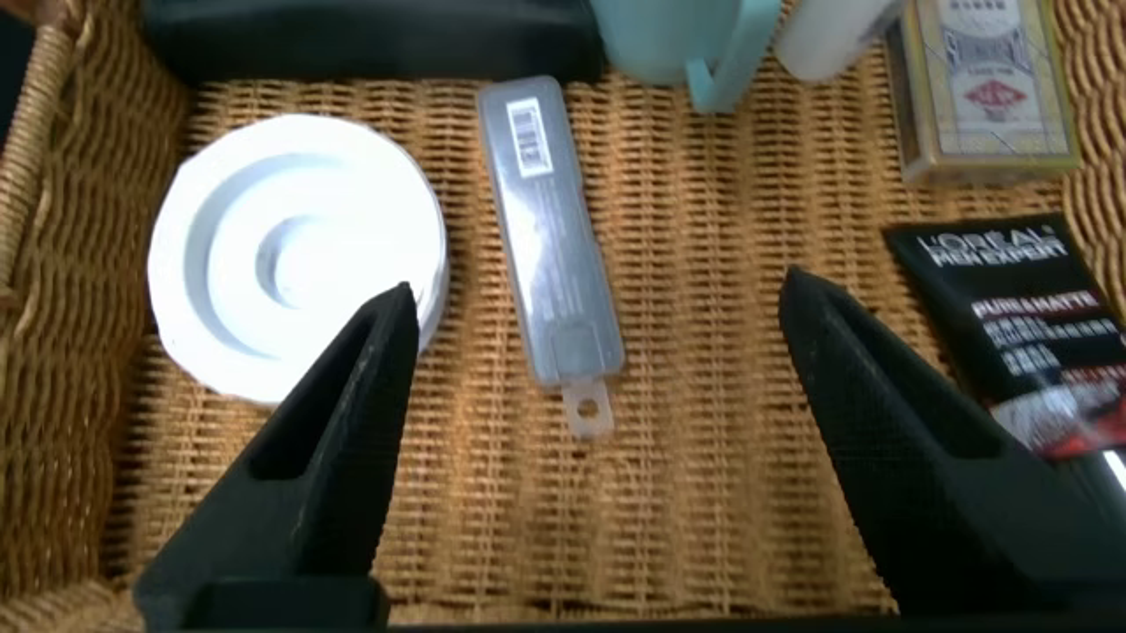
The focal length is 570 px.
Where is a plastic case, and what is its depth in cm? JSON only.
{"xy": [549, 238], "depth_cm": 21.7}
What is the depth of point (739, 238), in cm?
23.6
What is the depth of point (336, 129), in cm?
20.2
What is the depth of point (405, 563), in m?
0.20
